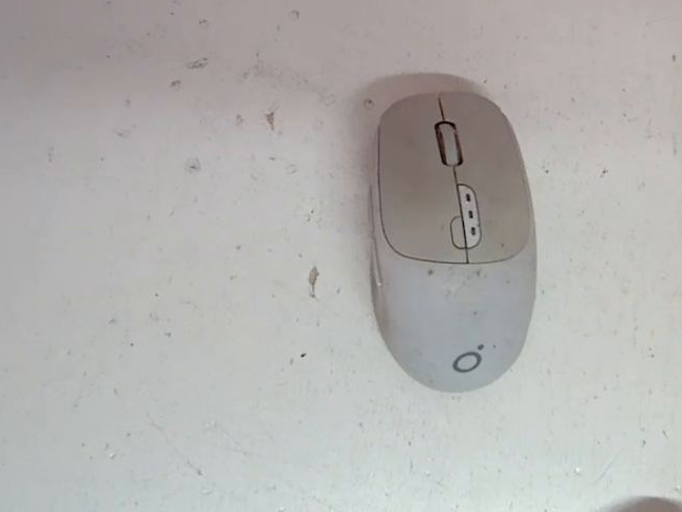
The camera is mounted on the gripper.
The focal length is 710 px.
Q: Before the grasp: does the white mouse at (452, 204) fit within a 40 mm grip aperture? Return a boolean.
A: false
